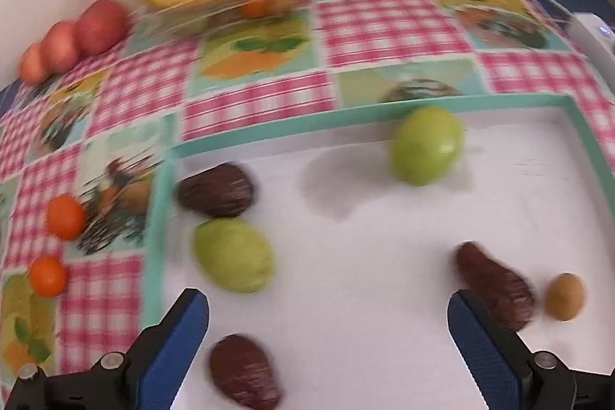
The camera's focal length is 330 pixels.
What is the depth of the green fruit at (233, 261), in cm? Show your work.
Actual size ≈ 3.8 cm
Edges: (233, 218), (233, 291)
Size in the image = 291 − 218 = 73 px
Distance = focal length × actual size / size in the image = 330 × 3.8 / 73 = 17.2 cm
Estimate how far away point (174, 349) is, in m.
0.081
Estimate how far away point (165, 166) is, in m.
0.199
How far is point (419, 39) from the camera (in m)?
0.248
